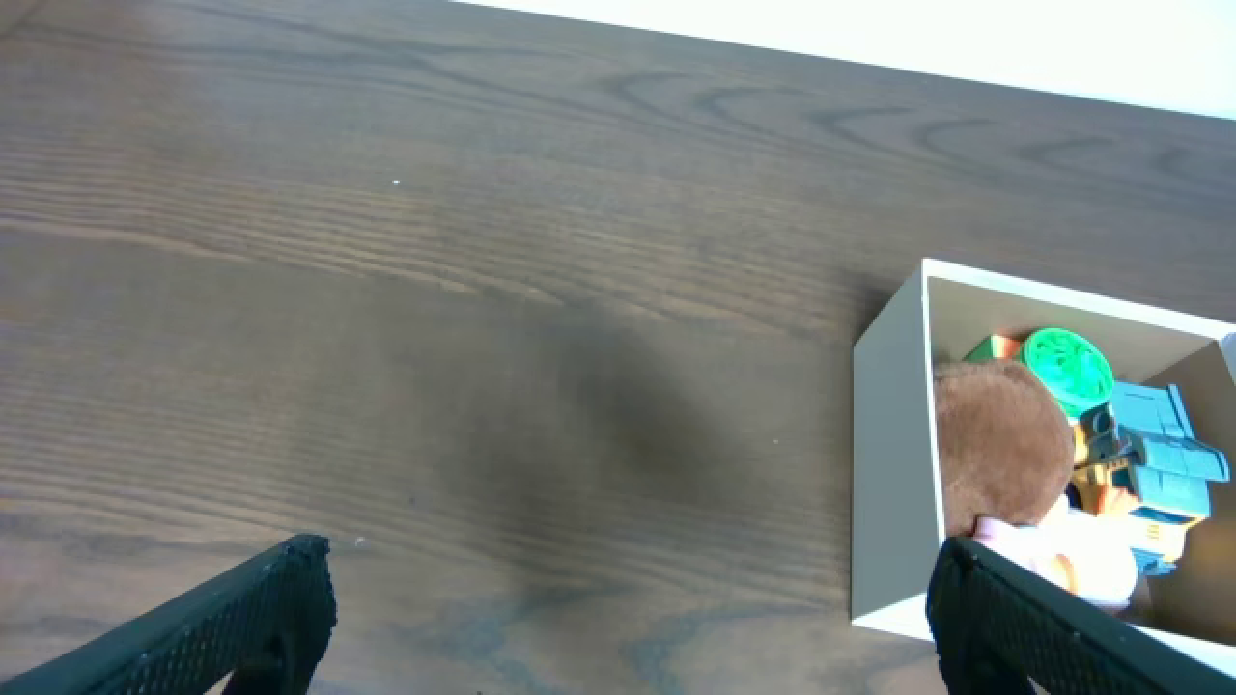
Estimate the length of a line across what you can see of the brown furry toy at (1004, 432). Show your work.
Real size ≈ 8.5 cm
Opposite edges: (997, 359), (1013, 524)
Size in pixels = √((1013 - 997)² + (524 - 359)²) = 166 px
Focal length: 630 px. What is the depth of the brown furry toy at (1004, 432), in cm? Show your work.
Depth = focal length × real size / size in pixels = 630 × 8.5 / 166 = 32.3 cm
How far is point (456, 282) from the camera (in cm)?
44.2
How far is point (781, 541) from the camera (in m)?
0.369
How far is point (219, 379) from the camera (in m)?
0.387
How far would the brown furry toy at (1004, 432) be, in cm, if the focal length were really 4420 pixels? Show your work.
Depth = focal length × real size / size in pixels = 4420 × 8.5 / 166 = 226.3 cm
